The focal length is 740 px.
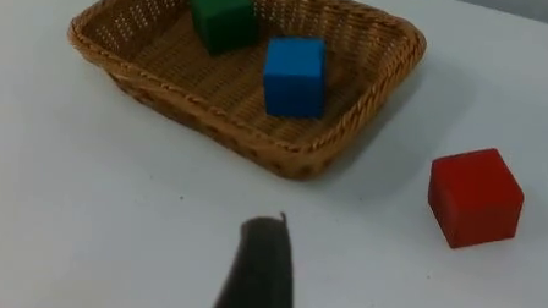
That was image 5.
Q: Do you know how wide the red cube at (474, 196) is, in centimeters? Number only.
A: 6.7
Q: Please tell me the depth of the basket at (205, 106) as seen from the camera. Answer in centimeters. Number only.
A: 60.1
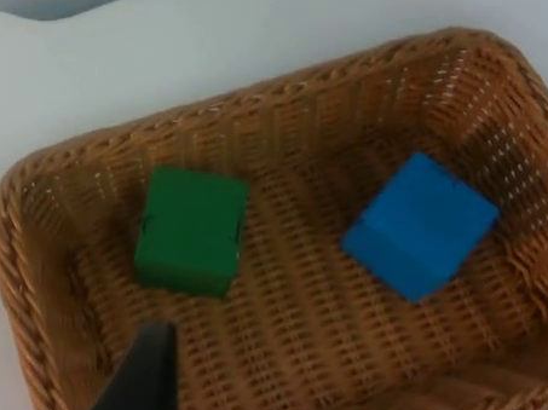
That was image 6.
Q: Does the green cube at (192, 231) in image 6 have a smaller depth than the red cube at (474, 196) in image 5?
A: Yes
